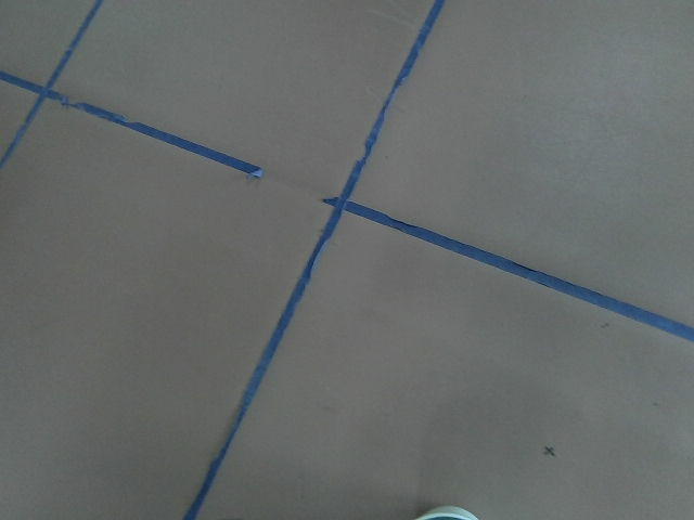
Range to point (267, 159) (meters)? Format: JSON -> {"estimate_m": 0.496}
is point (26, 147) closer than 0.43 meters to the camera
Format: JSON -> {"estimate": false}
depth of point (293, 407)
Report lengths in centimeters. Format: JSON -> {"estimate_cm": 42.4}
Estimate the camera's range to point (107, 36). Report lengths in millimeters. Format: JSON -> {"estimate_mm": 587}
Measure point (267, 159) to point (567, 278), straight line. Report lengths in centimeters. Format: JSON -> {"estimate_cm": 29.6}
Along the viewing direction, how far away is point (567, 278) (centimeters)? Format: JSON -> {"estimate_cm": 40.6}
